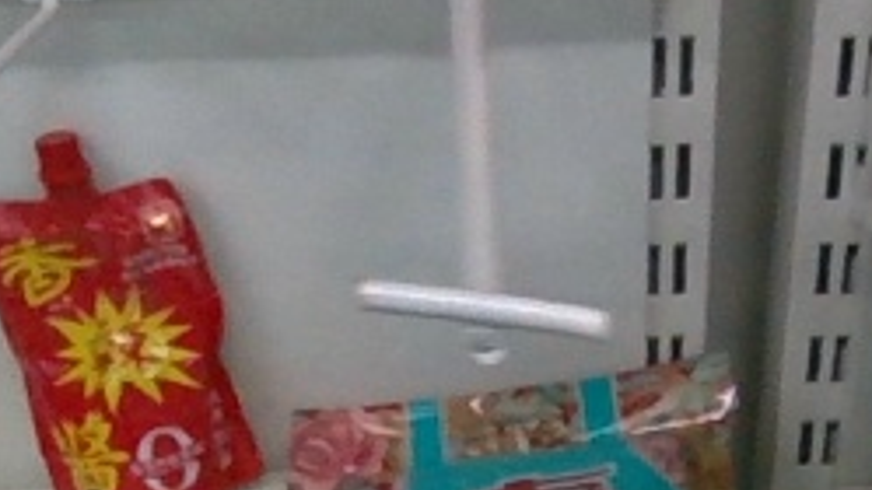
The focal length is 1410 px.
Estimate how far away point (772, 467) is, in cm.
70.3
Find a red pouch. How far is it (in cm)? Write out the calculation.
Location: (99, 281)
Edge pixels: (20, 359), (215, 290)
Span in pixels = sqrt((215 - 20)^2 + (359 - 290)^2) = 207 px
Real span: about 8.8 cm
Distance from the camera = focal length * real span / span in pixels = 1410 * 8.8 / 207 = 59.9 cm
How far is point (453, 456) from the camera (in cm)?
62.0
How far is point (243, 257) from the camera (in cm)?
59.7
